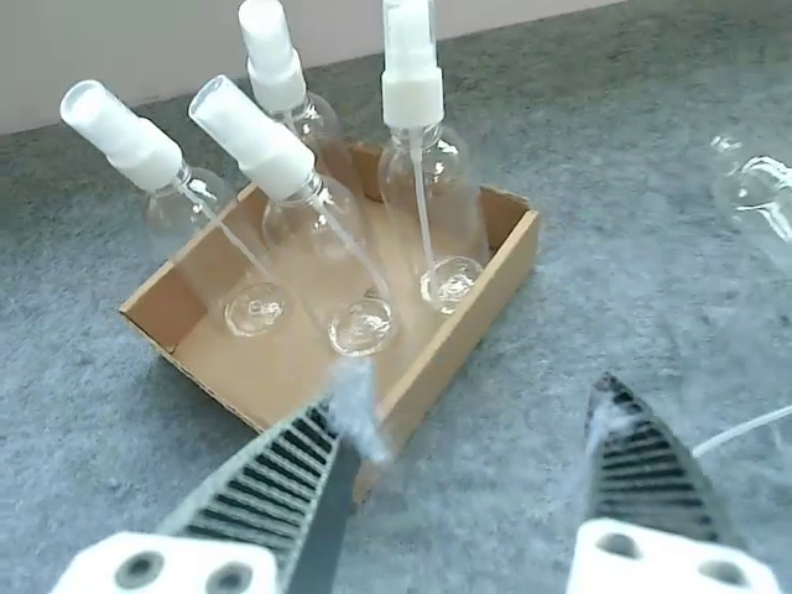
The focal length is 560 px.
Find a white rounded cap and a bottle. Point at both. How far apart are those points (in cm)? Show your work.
White rounded cap: at (136, 147), depth ~ 20.6 cm
Bottle: at (427, 185), depth ~ 22.6 cm
Offset across the image ~ 10.8 cm
Depth offset = 22.6 - 20.6 = 2.0 cm
Distance = sqrt(offset across the image**2 + depth offset**2) = sqrt(10.8**2 + 2.0**2) = 11.0 cm
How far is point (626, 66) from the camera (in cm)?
36.4
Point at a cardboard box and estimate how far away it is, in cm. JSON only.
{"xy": [265, 376], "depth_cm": 28.6}
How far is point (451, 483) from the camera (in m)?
0.239
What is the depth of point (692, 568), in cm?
6.4
